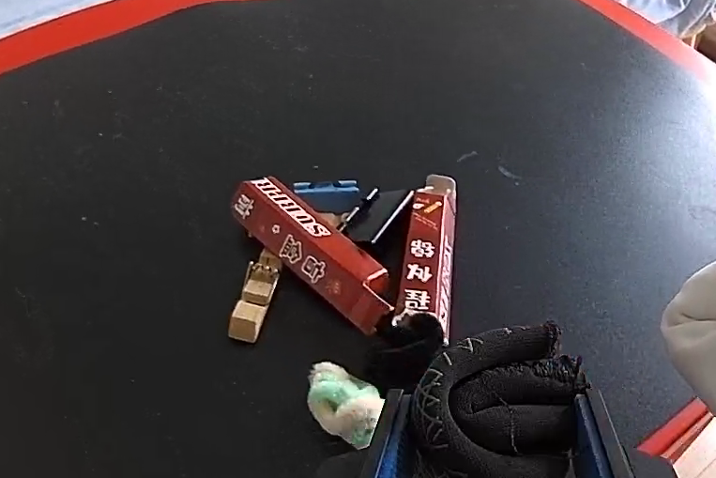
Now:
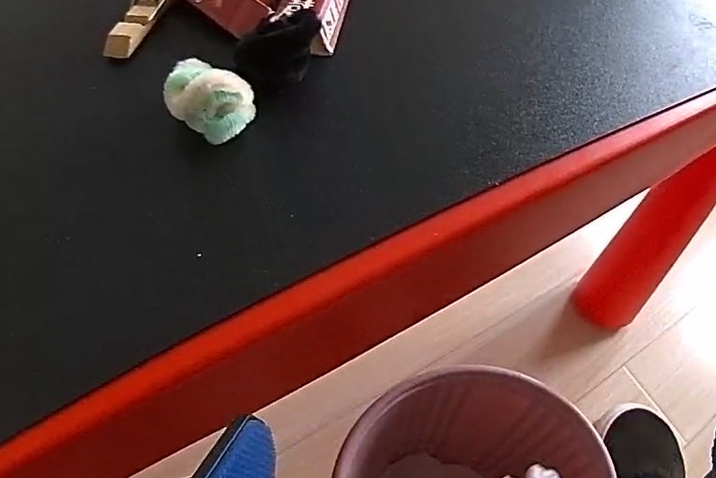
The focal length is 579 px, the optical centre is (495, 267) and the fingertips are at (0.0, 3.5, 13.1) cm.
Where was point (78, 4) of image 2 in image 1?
[182, 255]
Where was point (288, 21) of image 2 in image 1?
[413, 328]
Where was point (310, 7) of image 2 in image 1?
[427, 306]
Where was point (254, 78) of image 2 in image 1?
[388, 385]
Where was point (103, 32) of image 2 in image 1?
[224, 310]
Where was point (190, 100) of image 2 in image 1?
[344, 421]
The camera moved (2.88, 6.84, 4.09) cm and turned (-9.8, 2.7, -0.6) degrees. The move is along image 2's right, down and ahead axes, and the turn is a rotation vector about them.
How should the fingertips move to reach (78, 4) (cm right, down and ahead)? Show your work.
Same point in image 1: (182, 255)
Lens distortion: too large to triangulate
Depth by eye ~ 18.3 cm
Right of the camera ~ -18.1 cm
Down from the camera ~ -11.4 cm
From the fingertips = (right, down, depth) - fingertips = (-18.1, -11.4, 18.3) - (0.0, 3.5, 13.1) = (-18.1, -14.9, 5.2) cm
Is that point where the fingertips would close? no
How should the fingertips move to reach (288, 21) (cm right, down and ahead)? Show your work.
Same point in image 1: (413, 328)
Lens distortion: too large to triangulate
Depth by eye ~ 17.8 cm
Right of the camera ~ -7.2 cm
Down from the camera ~ -8.5 cm
From the fingertips = (right, down, depth) - fingertips = (-7.2, -8.5, 17.8) - (0.0, 3.5, 13.1) = (-7.2, -12.0, 4.7) cm
Is that point where the fingertips would close? no
